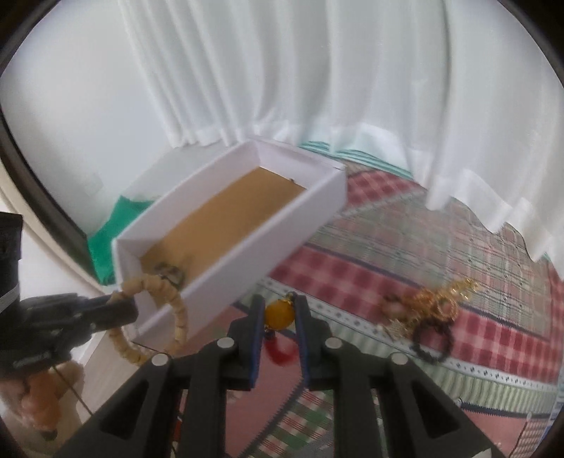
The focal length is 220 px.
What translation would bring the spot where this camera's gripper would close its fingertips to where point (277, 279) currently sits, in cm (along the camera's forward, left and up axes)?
(25.4, 0.4, -2.8)

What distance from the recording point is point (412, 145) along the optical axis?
0.396m

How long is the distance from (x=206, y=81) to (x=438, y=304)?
88.7cm

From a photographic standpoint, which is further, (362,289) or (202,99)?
(202,99)

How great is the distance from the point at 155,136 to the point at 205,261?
857 mm

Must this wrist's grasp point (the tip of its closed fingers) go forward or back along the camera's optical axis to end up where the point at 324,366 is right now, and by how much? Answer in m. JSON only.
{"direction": "back", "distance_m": 0.059}

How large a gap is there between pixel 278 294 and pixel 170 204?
35.2 centimetres

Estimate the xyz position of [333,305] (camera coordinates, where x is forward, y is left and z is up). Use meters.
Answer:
(0.329, -0.089, -0.100)

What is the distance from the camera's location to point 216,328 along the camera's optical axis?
0.347 metres

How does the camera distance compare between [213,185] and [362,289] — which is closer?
[362,289]

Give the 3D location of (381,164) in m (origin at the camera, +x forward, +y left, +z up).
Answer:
(0.494, -0.271, 0.207)

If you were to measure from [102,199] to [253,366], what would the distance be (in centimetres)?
111.4

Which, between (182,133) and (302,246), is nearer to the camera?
(302,246)

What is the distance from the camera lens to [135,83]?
2.075ft

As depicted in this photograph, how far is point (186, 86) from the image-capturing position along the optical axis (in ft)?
2.049

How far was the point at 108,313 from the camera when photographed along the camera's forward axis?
11.1cm

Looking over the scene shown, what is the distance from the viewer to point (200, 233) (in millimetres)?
497

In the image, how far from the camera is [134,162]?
0.838m

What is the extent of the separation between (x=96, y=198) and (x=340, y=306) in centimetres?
108.7

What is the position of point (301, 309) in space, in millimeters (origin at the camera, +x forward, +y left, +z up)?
(104, -12, -33)

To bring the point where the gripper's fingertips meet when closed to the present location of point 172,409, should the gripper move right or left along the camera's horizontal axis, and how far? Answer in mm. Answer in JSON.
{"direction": "left", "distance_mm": 36}

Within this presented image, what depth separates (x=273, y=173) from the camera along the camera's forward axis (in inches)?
22.67

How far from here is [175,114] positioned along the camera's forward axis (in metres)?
0.789

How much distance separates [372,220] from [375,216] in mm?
14

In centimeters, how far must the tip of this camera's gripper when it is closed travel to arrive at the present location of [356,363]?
6.9

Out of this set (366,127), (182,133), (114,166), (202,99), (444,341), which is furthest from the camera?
(182,133)

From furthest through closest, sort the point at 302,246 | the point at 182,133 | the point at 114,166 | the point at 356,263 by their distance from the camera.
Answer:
the point at 182,133
the point at 114,166
the point at 302,246
the point at 356,263
